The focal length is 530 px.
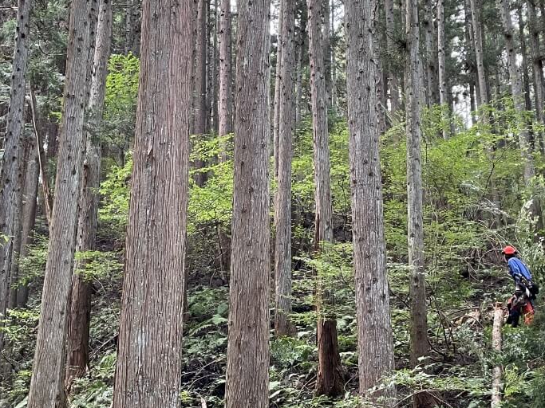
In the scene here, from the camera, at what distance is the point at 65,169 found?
7229 mm

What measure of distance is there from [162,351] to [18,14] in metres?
8.04

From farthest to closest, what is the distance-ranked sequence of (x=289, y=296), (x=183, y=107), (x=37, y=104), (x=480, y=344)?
(x=37, y=104) > (x=289, y=296) > (x=480, y=344) > (x=183, y=107)

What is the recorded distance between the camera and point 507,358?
7.33m

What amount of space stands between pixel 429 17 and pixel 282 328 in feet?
53.5

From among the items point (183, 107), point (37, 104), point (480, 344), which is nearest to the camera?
point (183, 107)

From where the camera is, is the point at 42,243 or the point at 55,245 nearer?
the point at 55,245

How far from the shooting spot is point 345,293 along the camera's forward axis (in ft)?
33.1

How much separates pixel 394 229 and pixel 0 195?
814 cm

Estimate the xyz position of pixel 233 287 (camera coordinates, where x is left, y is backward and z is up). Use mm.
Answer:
(428, -5934, -901)

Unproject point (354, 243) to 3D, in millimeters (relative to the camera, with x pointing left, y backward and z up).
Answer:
(-1018, -6542, -470)

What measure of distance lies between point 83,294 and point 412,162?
7983mm

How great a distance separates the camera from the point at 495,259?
46.8 feet

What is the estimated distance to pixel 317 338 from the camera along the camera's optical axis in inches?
382

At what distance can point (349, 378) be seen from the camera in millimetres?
9563

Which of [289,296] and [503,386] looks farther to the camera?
[289,296]

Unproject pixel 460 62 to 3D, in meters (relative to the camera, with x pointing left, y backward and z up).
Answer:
(-10.63, -28.72, 8.01)

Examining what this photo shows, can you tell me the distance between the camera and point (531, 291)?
7.36 meters

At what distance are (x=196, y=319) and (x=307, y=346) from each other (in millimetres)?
4181

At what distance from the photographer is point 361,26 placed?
6.62 meters

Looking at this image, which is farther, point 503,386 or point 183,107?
point 503,386

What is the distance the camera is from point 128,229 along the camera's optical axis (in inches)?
160

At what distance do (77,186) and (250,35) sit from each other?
3215 mm
